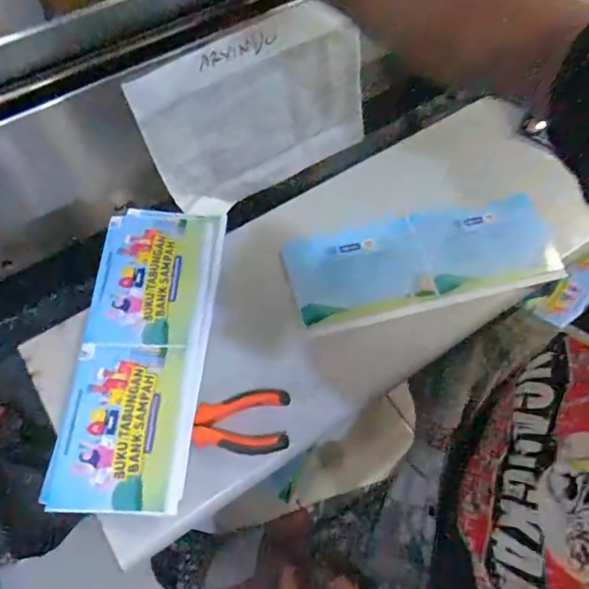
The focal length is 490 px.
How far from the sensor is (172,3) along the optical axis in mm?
493

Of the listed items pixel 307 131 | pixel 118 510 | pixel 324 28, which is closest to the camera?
pixel 118 510

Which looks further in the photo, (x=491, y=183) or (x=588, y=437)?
(x=491, y=183)

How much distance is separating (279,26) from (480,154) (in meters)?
0.297

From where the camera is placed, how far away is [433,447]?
22.59 inches

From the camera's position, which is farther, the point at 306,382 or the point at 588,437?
the point at 306,382

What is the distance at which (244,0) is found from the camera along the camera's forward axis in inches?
20.04

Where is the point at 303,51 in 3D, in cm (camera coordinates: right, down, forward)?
(1.1, -29.1, 58.8)

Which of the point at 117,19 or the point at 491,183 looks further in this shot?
the point at 491,183

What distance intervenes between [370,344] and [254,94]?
1.081ft

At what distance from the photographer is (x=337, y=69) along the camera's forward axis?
631 millimetres

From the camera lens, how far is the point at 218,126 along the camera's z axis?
1.943ft

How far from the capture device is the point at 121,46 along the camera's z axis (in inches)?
20.21

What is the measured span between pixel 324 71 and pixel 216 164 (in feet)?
0.597

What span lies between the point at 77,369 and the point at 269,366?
19.1 centimetres

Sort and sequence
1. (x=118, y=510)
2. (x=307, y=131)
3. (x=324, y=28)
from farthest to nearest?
(x=307, y=131) > (x=324, y=28) > (x=118, y=510)

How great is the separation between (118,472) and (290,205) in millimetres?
344

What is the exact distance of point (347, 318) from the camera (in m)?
0.530

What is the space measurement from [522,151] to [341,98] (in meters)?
0.245

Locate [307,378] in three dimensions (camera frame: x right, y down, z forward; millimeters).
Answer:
(13, 86, 503)

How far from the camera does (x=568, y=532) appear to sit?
0.306 m

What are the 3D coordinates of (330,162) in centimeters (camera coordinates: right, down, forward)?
(5.3, -19.5, 72.5)

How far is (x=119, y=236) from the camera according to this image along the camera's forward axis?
0.550m
